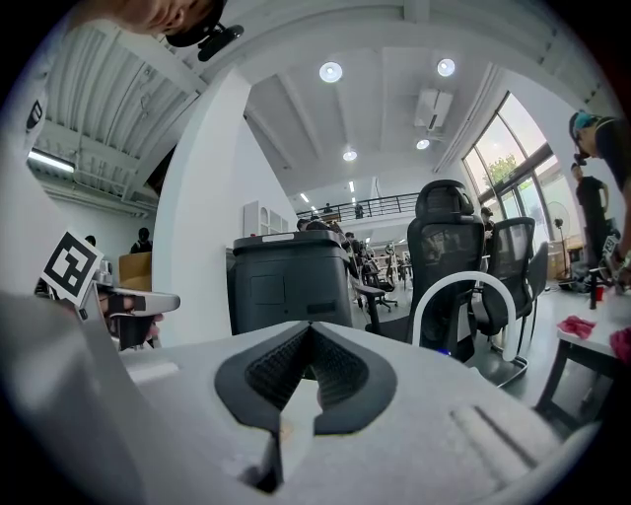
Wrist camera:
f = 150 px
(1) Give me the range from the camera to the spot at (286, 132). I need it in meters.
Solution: I'd say 4.094 m.
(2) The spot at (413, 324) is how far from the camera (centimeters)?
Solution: That's 26.0 cm.
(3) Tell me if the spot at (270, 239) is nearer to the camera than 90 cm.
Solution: Yes
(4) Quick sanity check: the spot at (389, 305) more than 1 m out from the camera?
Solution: Yes
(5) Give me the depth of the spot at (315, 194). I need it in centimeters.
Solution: Roughly 596.7 cm from the viewpoint.
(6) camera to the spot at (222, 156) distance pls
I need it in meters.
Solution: About 0.588 m.
